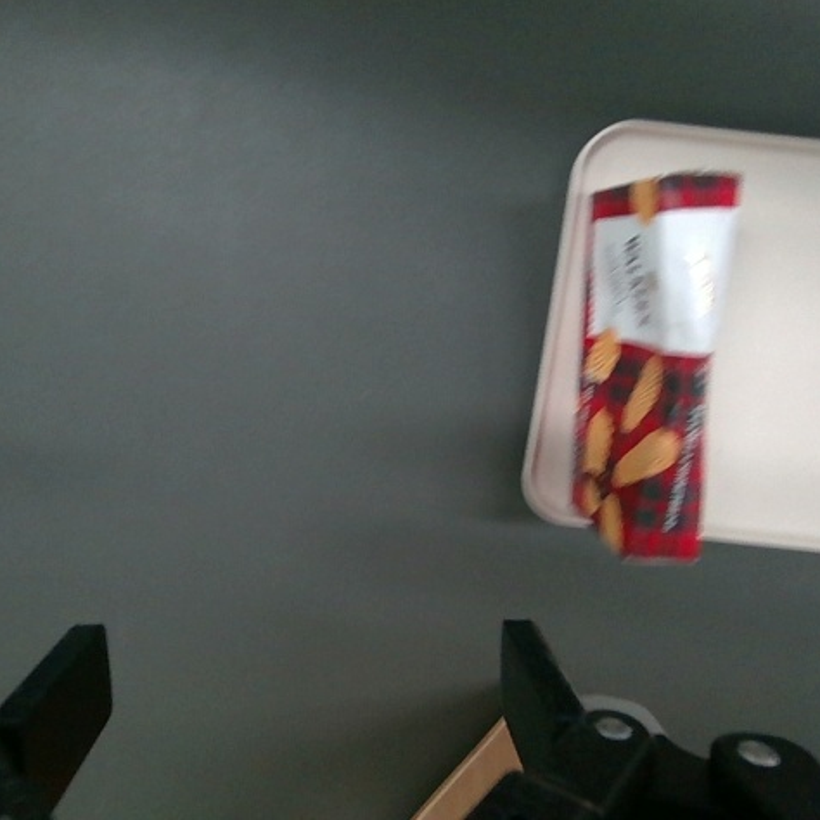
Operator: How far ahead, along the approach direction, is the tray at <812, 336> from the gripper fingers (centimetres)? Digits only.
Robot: 29.1
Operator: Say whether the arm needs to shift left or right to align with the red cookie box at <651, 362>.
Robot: right
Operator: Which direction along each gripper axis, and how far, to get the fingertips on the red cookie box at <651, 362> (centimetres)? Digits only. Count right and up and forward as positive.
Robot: (17.8, 4.6, 21.0)
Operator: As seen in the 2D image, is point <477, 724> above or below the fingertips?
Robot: below
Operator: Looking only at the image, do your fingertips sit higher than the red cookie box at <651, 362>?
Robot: no
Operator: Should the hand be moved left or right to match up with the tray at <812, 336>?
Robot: right
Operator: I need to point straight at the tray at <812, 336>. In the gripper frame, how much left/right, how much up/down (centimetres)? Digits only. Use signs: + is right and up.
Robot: (32.1, 5.6)
